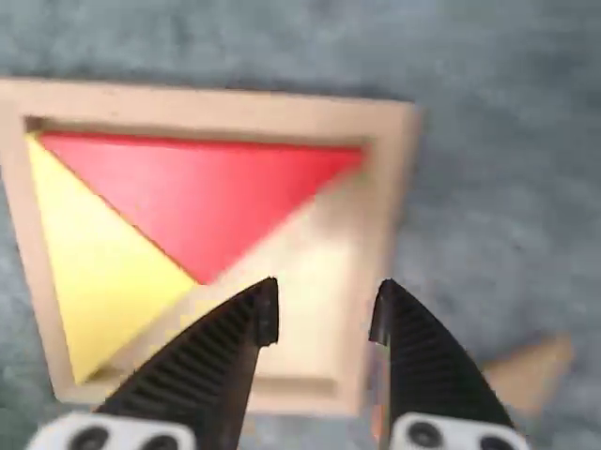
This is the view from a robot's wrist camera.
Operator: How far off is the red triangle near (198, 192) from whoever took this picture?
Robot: about 13.3 cm
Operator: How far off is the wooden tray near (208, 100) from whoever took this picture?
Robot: about 12.2 cm
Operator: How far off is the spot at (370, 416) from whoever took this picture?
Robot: about 18.8 cm
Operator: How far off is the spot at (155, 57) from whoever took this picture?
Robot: about 12.4 cm
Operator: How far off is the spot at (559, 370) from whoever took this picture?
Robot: about 17.7 cm
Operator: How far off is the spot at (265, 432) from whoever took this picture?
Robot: about 19.2 cm
